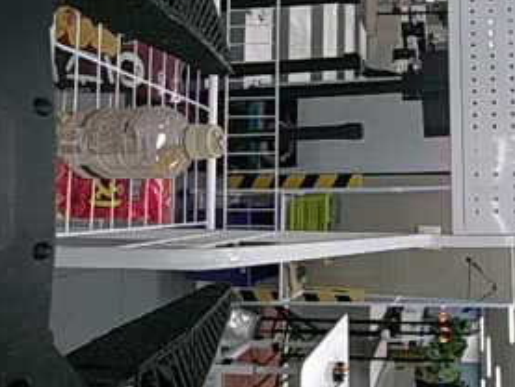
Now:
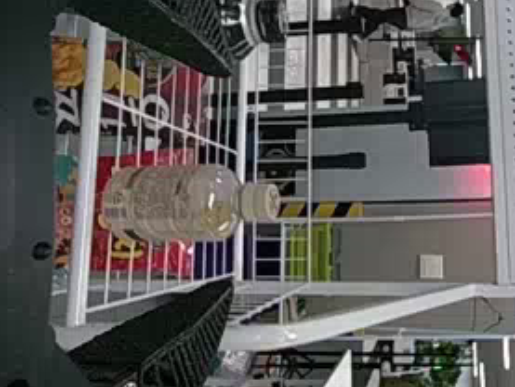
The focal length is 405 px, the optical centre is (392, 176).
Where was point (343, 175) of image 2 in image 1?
[342, 146]
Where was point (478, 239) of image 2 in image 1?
hidden
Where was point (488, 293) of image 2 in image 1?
[442, 242]
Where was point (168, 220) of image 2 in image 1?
[118, 156]
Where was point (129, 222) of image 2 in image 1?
[83, 157]
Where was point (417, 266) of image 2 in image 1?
hidden
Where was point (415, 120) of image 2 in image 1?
[409, 89]
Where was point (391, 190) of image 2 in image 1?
[391, 162]
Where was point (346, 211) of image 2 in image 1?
[346, 182]
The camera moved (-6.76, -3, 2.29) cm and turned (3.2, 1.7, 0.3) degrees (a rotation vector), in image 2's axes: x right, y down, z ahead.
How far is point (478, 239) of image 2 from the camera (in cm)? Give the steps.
Same point in image 1: hidden, so can't triangulate
Depth by eye ~ 210.4 cm
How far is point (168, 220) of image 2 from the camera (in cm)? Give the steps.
Same point in image 1: (118, 156)
Lens distortion: small
Corrected for the turn = (118, 156) rotated by (-3.2, -1.7, -0.3) degrees = (100, 180)
Parallax in x = 100 - 168 = -68 px
Pixels from centre = 100 - 392 = -292 px
Depth = (focal length * move right - pixels from centre * move ahead) / parallax = (405 * (-6.76) - (-292) * 2.29) / (-68) = (-2737.8 - (-668.68)) / (-68) = -2069.12 / (-68) = 30.4 cm
